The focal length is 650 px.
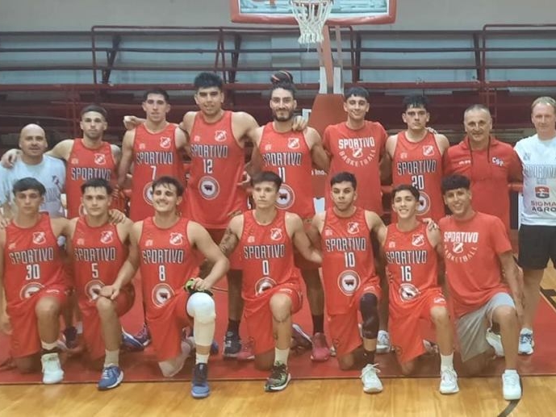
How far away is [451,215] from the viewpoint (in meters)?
3.93

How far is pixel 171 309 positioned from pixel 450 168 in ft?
6.55

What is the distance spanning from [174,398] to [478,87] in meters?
8.39

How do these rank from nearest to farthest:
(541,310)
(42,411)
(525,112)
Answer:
(42,411) → (541,310) → (525,112)

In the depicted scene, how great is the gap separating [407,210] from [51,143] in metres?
8.47

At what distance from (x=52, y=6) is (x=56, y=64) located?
117cm

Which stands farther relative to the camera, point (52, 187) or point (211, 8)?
point (211, 8)

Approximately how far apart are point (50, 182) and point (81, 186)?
318 mm

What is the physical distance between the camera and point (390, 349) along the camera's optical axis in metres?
4.30

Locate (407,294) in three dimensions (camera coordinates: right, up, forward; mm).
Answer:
(775, -515, 3858)

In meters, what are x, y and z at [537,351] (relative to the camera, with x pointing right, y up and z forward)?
(1.70, -0.94, 4.25)

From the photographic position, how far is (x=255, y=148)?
4.47 meters

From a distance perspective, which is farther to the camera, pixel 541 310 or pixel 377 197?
pixel 541 310

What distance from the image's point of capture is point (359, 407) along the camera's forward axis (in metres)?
3.39

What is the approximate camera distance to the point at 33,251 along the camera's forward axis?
4.09 meters

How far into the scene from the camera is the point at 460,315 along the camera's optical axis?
383 centimetres

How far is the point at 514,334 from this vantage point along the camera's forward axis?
3.56 m

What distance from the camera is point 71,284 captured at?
4.32m

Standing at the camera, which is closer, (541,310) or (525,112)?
(541,310)

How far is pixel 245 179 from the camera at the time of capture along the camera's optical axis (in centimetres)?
444

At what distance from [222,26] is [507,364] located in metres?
9.41

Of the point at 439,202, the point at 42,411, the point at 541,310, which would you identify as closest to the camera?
the point at 42,411

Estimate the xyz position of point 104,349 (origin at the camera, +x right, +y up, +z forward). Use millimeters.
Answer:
(-1095, -892, 4107)
